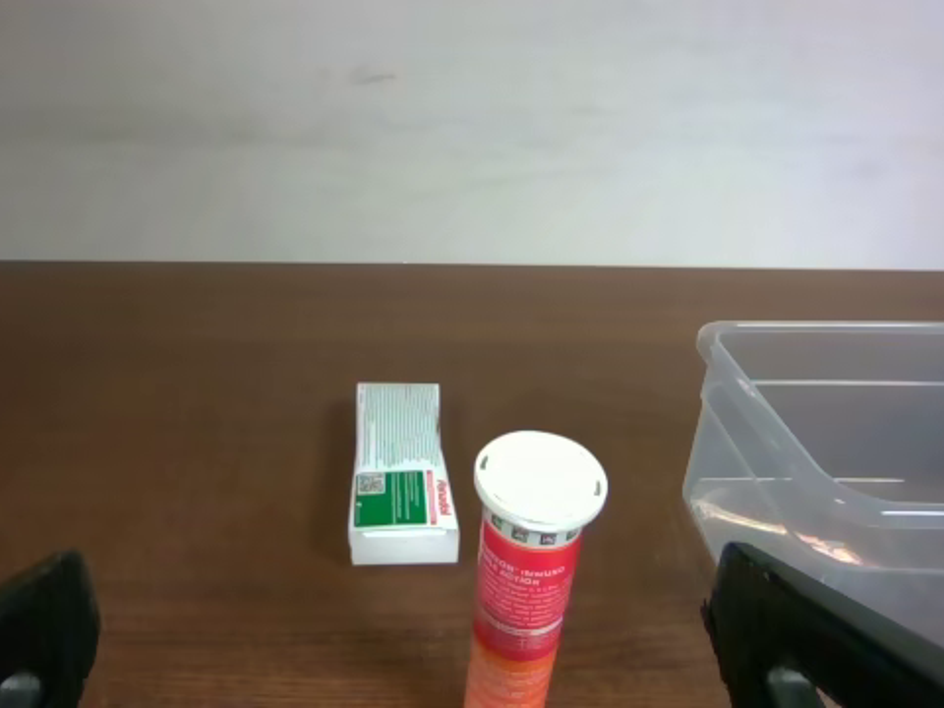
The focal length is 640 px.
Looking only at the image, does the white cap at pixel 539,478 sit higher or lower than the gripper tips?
The white cap at pixel 539,478 is higher in the image.
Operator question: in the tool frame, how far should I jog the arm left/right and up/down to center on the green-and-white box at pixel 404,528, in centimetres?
Go 0.1 cm left and 12.9 cm down.
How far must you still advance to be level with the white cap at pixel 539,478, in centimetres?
6.1 cm from the fingertips.
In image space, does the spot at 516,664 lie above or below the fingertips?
The spot at 516,664 appears below the fingertips in the picture.
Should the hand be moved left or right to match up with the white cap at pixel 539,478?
Easy: right.
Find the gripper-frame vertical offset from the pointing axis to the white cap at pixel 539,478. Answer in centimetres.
Move 2.7 cm down.
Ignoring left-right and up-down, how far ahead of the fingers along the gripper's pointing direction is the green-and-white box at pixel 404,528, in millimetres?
158 mm from the fingertips.
